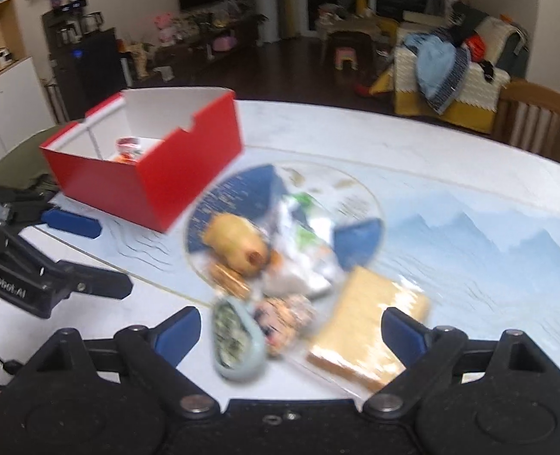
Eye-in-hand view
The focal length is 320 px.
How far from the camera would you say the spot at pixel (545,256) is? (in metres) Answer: 0.286
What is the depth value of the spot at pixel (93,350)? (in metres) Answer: 0.074
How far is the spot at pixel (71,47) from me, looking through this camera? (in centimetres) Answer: 153.2
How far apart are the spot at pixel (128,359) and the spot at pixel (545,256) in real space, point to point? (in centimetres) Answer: 41.6
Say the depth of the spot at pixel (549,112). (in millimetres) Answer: 725
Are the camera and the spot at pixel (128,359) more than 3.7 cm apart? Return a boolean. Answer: True
